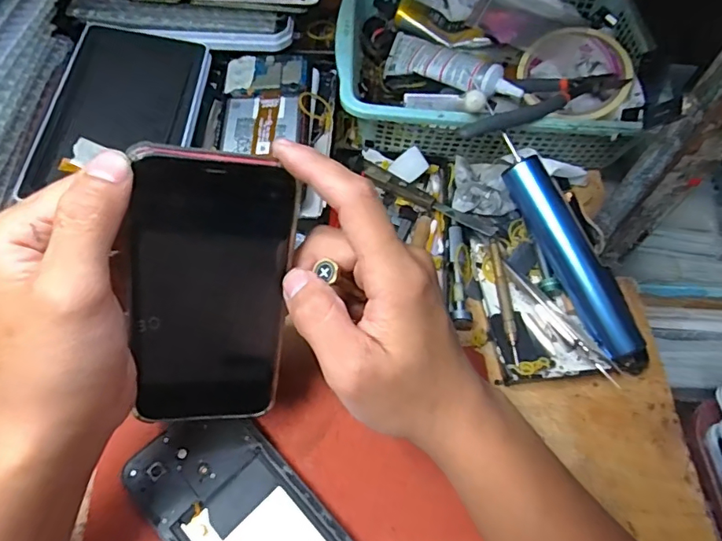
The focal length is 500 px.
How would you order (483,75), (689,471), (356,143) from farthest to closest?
(356,143) → (483,75) → (689,471)

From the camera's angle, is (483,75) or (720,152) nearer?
(720,152)

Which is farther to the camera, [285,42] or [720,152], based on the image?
[285,42]

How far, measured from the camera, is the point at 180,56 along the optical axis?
0.419 meters

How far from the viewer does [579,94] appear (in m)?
0.413

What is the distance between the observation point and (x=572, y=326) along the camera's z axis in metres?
0.364

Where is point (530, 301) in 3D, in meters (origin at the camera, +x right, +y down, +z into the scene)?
(0.129, 0.024, 0.382)

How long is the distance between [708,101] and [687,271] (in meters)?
0.278

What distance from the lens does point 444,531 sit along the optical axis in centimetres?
29.6

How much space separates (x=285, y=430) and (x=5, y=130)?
0.874ft

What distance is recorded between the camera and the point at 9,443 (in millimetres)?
194

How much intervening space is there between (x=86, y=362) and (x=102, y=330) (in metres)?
0.013

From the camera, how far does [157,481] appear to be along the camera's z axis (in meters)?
0.298

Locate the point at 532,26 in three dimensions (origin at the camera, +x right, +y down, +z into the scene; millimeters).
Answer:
(149, -212, 434)

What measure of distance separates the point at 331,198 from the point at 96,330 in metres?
0.107

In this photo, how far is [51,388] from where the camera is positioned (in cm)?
19.0

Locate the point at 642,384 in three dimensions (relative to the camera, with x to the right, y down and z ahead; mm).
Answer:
(200, 81, 356)

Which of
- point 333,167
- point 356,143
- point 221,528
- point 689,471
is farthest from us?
point 356,143

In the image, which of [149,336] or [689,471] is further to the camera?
[689,471]

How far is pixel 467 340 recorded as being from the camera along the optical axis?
14.39 inches

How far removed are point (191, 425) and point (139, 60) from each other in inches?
11.55

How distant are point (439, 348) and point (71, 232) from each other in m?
0.159

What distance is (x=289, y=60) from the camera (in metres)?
0.430
